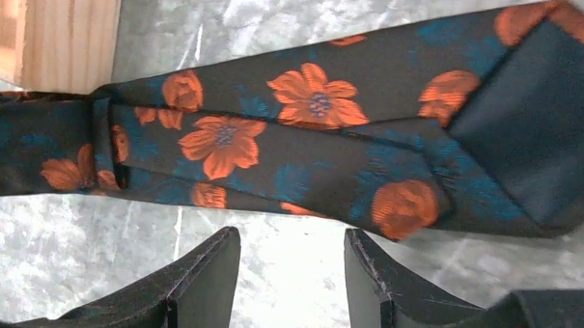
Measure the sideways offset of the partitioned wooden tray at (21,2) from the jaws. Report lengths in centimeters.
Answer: 12.5 centimeters to the left
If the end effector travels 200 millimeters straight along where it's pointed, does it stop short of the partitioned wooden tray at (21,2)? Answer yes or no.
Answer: no
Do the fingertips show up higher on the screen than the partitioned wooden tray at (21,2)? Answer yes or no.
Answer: no
